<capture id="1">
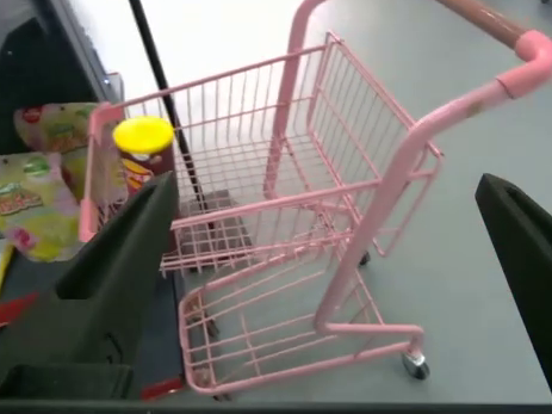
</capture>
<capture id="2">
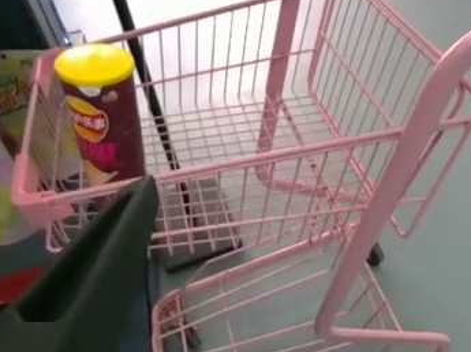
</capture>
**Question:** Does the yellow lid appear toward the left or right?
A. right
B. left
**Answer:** B. left

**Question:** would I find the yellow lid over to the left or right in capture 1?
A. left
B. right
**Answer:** A. left

